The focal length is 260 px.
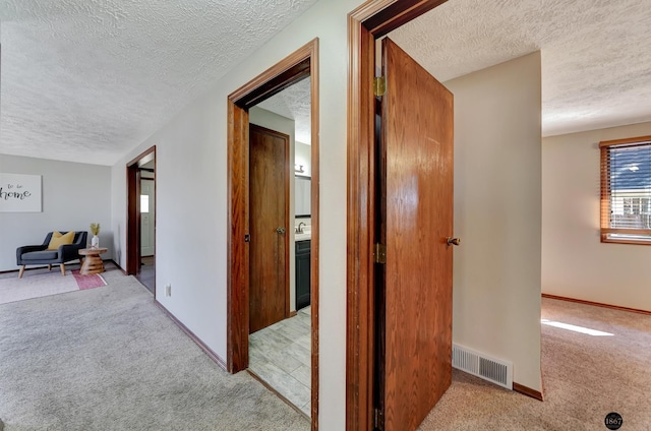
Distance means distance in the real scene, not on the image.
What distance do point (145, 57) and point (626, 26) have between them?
9.60 ft

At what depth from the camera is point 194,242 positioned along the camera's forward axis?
93.2 inches

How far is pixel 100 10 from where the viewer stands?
1329 mm

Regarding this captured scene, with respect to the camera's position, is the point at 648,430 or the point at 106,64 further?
the point at 106,64

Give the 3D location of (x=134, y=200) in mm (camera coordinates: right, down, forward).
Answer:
(-3442, -266, 4730)

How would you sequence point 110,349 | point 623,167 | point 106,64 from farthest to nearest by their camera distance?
point 623,167, point 110,349, point 106,64

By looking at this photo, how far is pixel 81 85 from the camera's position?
2.15 m

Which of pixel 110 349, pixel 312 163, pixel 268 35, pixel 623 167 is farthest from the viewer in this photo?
pixel 623 167

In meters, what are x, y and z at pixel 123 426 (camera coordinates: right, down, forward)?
(-1.12, 1.17, 1.45)

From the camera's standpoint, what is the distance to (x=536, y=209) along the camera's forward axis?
66.9 inches

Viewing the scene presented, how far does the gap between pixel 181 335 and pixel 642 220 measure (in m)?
5.21

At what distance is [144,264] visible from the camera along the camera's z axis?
587 centimetres

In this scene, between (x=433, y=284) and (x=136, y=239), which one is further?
(x=136, y=239)

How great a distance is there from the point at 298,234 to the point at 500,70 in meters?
2.66

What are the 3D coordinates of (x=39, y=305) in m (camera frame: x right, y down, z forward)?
(-3.55, 1.12, 3.25)

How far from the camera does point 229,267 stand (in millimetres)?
1902

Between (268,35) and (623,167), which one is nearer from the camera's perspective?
(268,35)

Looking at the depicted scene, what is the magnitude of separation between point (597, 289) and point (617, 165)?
154 cm

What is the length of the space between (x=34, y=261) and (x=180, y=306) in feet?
13.5

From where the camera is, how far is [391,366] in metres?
1.19

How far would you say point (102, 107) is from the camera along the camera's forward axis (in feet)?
8.57

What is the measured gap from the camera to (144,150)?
3.73 meters

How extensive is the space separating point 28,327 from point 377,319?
3.59m
